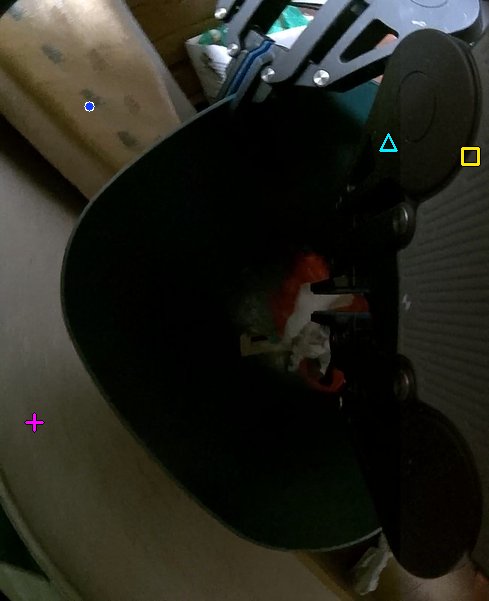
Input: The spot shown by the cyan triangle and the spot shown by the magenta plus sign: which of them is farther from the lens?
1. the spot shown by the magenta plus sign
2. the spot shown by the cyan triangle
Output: 1
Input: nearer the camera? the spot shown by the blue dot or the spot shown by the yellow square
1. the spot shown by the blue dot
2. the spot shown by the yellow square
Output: 2
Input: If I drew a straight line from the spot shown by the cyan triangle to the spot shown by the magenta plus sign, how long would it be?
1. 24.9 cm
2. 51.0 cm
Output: 1
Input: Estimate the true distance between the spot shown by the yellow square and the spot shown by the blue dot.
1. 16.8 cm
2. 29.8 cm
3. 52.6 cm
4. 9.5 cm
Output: 2
